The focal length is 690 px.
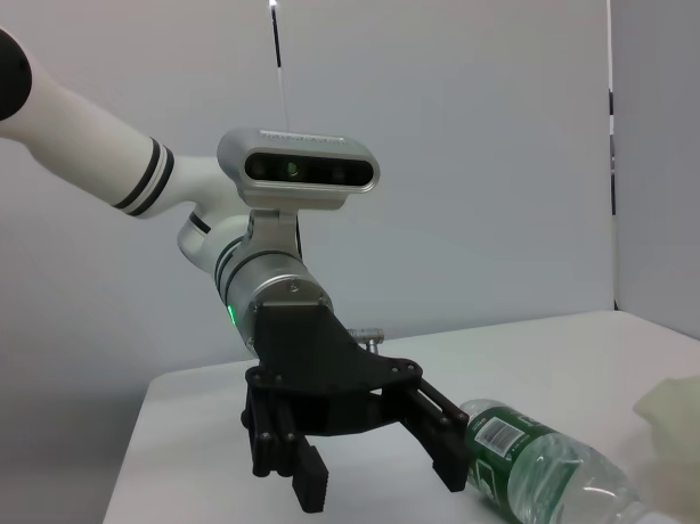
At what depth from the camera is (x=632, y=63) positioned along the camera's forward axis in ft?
2.656

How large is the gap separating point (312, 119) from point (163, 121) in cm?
17.2

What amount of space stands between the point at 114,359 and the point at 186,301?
10.8 cm

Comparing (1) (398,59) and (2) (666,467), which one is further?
(1) (398,59)

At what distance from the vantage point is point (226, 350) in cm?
85.2

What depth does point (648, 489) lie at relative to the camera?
468mm

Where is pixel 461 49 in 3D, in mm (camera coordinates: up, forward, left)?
(254, 828, -133)

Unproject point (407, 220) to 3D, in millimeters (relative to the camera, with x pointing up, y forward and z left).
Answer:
(52, 858, -72)

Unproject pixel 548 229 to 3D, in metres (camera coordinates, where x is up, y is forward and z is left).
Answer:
(0.041, 0.878, -0.253)

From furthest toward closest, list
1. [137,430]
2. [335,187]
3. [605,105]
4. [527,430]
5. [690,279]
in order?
[605,105], [690,279], [137,430], [527,430], [335,187]

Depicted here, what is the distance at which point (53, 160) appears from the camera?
1.496 feet

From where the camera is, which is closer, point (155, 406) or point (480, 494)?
point (480, 494)

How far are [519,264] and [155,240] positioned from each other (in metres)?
0.451

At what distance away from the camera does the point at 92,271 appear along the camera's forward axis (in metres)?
0.811

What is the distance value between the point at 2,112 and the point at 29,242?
0.405m

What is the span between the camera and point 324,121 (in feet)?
2.709

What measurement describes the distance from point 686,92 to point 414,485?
509 millimetres

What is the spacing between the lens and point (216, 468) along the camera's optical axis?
0.557 meters

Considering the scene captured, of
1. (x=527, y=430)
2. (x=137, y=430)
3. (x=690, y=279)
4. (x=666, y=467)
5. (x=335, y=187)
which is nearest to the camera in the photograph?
(x=335, y=187)

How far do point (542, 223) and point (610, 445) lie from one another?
15.45 inches

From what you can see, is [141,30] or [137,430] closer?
[137,430]

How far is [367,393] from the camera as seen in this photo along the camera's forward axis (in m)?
0.324

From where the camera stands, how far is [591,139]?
86.3 centimetres
